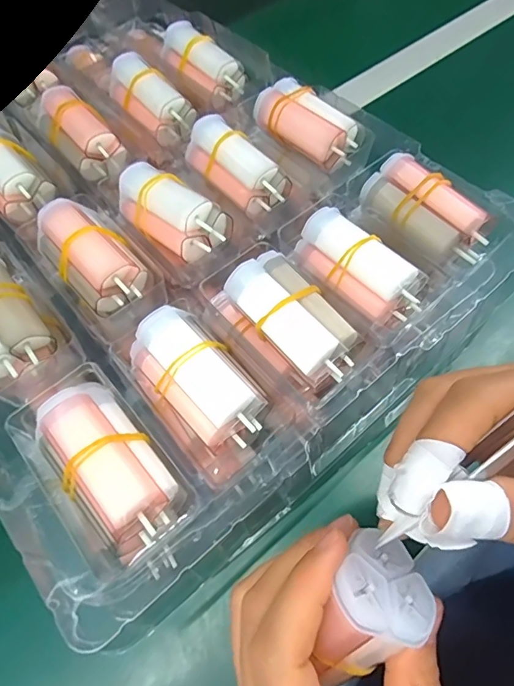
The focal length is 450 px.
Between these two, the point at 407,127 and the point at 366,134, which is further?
the point at 407,127

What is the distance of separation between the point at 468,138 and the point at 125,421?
3.333 feet

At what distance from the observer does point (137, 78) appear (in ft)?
0.972

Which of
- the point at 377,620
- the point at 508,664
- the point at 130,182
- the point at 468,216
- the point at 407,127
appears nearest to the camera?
the point at 377,620

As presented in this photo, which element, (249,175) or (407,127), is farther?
(407,127)

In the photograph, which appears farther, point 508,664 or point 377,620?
point 508,664

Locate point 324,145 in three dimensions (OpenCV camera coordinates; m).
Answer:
(0.040, -0.117, 0.267)

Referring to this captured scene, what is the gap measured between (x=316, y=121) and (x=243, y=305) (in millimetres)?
133

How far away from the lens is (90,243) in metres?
0.229

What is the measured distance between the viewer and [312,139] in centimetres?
27.0

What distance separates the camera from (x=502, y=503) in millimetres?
138

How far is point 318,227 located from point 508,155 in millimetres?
910

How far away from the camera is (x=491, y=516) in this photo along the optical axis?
13.7 centimetres

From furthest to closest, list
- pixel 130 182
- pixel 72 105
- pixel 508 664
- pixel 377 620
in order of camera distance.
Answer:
pixel 72 105 > pixel 130 182 > pixel 508 664 > pixel 377 620

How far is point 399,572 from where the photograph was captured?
157 millimetres

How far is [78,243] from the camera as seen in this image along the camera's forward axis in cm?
22.9

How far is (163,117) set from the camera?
0.291 m

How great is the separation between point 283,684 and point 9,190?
271 mm

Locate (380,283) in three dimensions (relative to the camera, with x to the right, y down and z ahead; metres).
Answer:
(0.059, -0.029, 0.217)

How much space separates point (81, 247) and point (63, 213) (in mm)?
29

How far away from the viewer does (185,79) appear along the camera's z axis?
320 mm

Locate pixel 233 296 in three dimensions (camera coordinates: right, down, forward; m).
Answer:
(-0.011, -0.022, 0.216)
